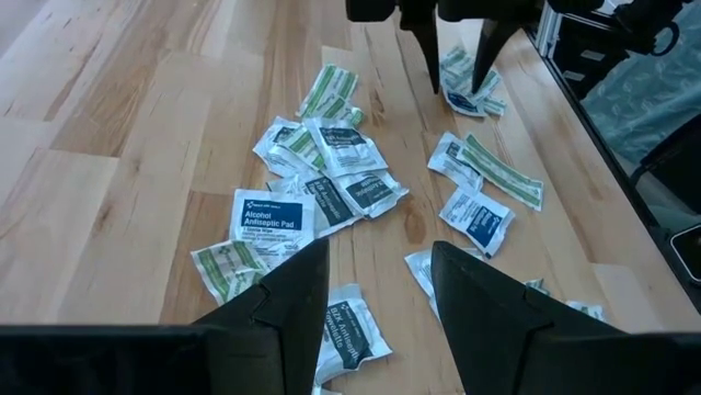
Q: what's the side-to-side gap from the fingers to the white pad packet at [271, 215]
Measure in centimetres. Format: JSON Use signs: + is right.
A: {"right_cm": -6.2}
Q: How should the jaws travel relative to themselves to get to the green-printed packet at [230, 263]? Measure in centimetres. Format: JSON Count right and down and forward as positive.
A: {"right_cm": -7.6, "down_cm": 4.2, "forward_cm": 7.1}
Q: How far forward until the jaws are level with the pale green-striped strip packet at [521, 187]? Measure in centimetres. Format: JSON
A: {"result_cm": 20.6}
